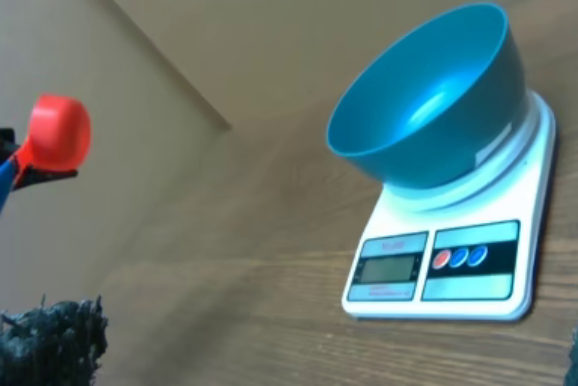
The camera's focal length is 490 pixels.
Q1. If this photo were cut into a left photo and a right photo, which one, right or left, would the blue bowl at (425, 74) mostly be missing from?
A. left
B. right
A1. A

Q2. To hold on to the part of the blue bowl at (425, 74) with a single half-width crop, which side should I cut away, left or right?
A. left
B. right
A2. A

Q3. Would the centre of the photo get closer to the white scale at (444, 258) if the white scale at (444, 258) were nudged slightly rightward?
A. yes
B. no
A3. B

